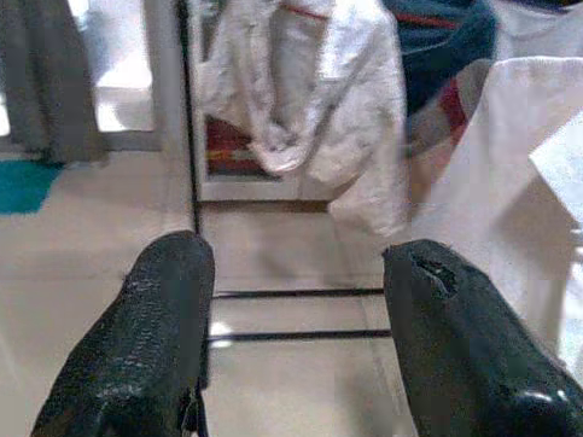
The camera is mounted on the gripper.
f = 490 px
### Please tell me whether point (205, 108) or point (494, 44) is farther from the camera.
Point (205, 108).

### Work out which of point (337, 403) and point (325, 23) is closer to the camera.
Point (325, 23).

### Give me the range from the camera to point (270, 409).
Around 90.9 cm.

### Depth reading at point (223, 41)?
Around 85.8 cm.

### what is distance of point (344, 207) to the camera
Around 85.7 cm.

